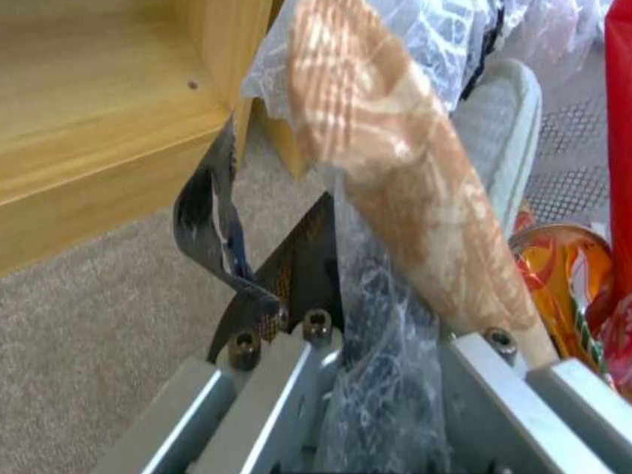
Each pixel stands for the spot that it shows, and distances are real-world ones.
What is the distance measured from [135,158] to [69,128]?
7.5 cm

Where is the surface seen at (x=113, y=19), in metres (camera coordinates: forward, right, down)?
(0.519, -0.293, -0.237)

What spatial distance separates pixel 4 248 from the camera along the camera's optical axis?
373 mm

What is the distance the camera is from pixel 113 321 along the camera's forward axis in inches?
16.47

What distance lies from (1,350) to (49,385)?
0.057 m

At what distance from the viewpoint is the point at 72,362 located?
385 mm

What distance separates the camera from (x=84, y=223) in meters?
0.427

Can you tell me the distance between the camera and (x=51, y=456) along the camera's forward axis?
34.4cm

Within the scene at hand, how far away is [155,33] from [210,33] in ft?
0.299

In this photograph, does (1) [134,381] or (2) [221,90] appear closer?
(1) [134,381]

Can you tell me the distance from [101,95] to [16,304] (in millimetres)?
205

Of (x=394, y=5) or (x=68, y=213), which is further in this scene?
(x=68, y=213)

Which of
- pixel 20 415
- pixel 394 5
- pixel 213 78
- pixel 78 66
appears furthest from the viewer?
pixel 213 78

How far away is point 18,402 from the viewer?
35.4 cm

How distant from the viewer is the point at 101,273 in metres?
0.437

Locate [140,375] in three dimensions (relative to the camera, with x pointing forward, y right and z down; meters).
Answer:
(0.403, -0.197, 0.117)

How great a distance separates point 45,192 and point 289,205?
366mm

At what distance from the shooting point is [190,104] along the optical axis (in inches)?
19.17

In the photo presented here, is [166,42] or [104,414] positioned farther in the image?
[166,42]

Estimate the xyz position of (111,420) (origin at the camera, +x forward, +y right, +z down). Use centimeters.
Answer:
(37.5, -21.5, 14.5)

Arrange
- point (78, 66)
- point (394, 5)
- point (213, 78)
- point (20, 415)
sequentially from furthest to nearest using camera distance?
point (213, 78) > point (78, 66) > point (20, 415) > point (394, 5)

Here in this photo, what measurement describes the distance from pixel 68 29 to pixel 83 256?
23.4cm

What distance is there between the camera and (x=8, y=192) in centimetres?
34.9
